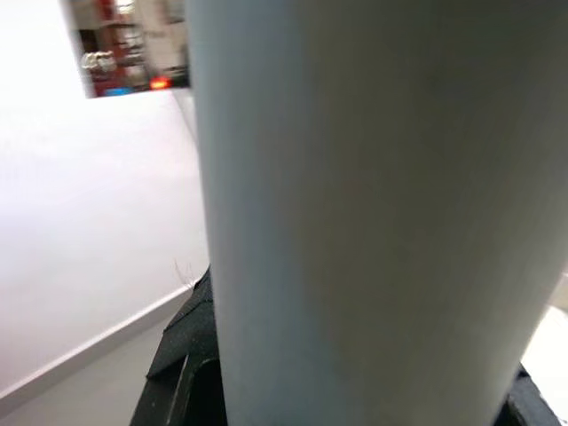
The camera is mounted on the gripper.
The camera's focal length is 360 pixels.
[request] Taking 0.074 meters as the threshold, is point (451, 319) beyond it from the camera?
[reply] Nope
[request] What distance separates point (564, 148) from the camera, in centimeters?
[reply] 4.6 centimeters
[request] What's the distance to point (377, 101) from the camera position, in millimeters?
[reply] 43 millimeters
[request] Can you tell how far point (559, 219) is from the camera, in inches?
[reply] 2.0 inches
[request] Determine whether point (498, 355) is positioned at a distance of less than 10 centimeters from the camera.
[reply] Yep
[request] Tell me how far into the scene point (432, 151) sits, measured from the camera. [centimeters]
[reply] 4.4 centimeters
